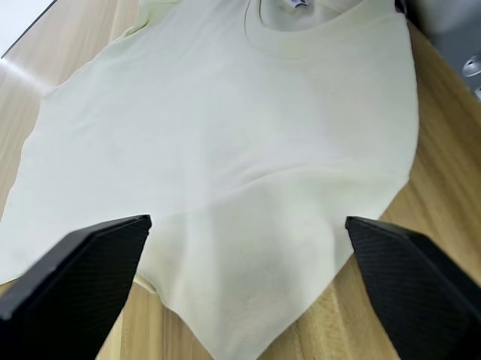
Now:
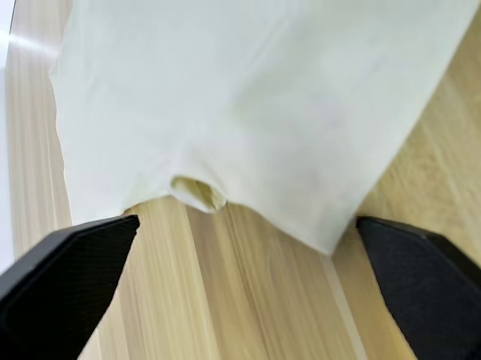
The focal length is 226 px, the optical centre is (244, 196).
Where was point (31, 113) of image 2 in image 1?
out of view
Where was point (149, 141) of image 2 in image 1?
[107, 198]
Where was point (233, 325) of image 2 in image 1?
out of view
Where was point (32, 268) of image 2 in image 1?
on the gripper
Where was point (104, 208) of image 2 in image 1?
[29, 251]
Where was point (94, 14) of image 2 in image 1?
[96, 78]
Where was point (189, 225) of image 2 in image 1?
hidden
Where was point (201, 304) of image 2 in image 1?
out of view
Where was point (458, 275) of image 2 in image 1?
on the gripper
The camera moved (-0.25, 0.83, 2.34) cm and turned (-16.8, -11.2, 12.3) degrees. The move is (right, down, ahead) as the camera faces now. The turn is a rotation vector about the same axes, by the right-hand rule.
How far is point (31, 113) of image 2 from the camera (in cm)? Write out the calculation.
Match in image 1: out of view, so can't triangulate
Depth ≈ 44.0 cm
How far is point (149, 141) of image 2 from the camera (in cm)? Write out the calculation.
Match in image 1: (107, 198)
Lens distortion: small
With the camera's turn undone = (107, 198) rotated by (16.8, 11.2, -12.3) degrees = (156, 156)
Shift in y = 156 - 141 = 15 px
Pixels from centre = 156 - 196 = -40 px
Depth = (focal length * move down - pixels from centre * move ahead) / shift = (226 * 0.83 - (-40) * 2.34) / 15 = (187.58 - (-93.6)) / 15 = 281.18 / 15 = 18.7 cm
